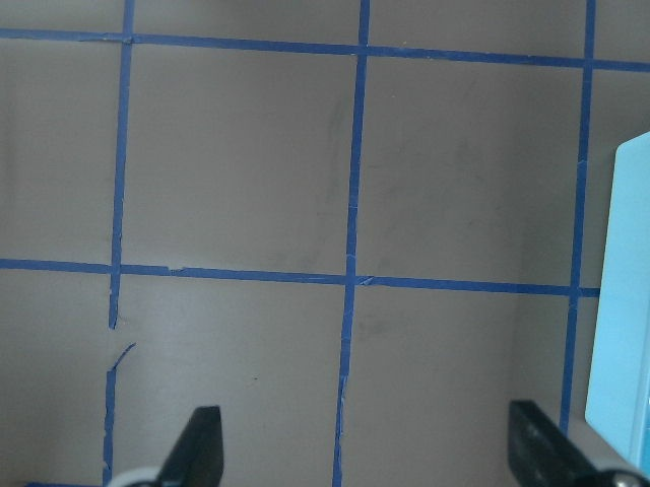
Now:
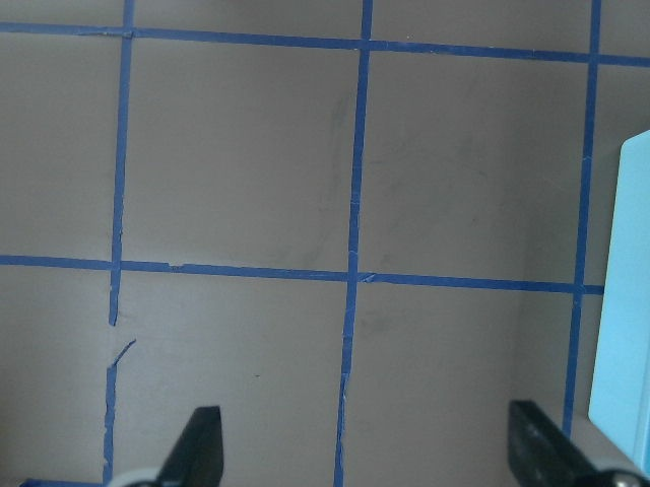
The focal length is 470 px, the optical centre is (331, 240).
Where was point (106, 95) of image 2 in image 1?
[106, 101]
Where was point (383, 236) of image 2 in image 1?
[381, 240]
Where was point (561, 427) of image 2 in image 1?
[559, 428]
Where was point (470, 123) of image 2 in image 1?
[467, 127]
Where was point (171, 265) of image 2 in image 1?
[170, 268]
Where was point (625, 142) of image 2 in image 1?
[619, 146]
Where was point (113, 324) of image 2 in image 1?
[112, 327]
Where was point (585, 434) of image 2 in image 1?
[582, 436]
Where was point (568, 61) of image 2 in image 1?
[563, 66]
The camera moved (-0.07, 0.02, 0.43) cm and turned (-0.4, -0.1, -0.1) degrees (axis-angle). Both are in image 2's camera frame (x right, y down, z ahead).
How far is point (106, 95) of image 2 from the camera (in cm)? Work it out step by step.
Match in image 1: (106, 101)
Lens distortion: small
With the camera's turn undone = (106, 101) rotated by (0.4, 0.1, 0.1) degrees = (107, 97)
Shift in y = 97 - 95 = 2 px, too small to triangulate
Depth by eye ≈ 48.1 cm
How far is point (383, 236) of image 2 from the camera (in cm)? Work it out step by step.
Match in image 1: (381, 240)
Lens distortion: small
With the camera's turn undone = (381, 240) rotated by (0.4, 0.1, 0.1) degrees = (382, 237)
Shift in x = 382 - 383 = -1 px, too small to triangulate
Depth by eye ≈ 49.1 cm
